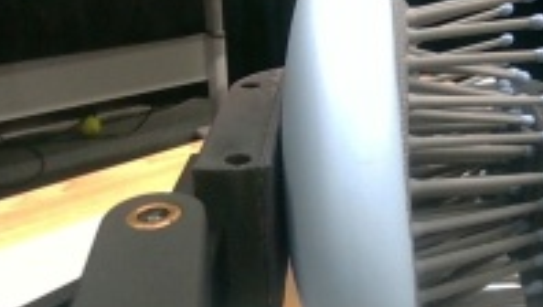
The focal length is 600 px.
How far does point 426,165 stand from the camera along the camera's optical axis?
99 mm

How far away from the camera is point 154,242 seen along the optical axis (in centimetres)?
7.5

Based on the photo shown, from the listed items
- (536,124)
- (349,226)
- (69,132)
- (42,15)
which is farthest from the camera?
(69,132)

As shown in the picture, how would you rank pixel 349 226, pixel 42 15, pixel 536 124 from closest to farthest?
pixel 349 226 < pixel 536 124 < pixel 42 15

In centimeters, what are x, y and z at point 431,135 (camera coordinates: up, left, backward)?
(0.3, -2.8, -10.2)

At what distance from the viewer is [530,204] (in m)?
0.088

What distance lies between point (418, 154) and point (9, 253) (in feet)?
1.210

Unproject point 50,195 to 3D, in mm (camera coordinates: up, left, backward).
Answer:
(-33, 169, -495)

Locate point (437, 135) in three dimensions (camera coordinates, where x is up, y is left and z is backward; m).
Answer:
(0.003, -0.028, -0.098)

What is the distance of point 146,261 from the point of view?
2.80 inches

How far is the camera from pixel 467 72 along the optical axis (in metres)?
0.117

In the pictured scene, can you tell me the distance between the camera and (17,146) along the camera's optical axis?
208.7cm

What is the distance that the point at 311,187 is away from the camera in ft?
0.260

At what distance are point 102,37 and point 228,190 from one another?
6.051ft

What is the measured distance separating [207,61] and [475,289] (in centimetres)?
187.9

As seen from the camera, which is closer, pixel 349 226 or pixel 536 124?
pixel 349 226

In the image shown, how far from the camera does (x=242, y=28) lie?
239.1 cm

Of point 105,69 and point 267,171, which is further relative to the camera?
point 105,69

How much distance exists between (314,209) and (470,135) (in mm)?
34

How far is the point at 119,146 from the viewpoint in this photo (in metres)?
2.087

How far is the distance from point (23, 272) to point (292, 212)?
34.6 centimetres
